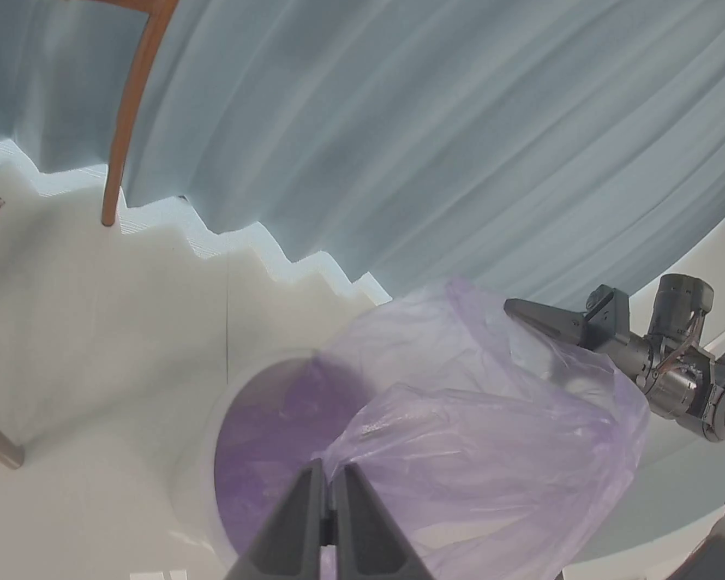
Of the pair the spot at x=423, y=73 and the spot at x=465, y=216, the one farther out is the spot at x=465, y=216.
From the viewpoint of this photo, the spot at x=161, y=494 is 9.7 in away.
Measured from the camera, the spot at x=279, y=275 sits behind the spot at x=412, y=108 by 6.6 in.
The spot at x=336, y=178 lies at roughly 23.2 in from the camera.
In the real scene, the spot at x=465, y=216 and the spot at x=279, y=275 are separated by 19.8 in, point to point.
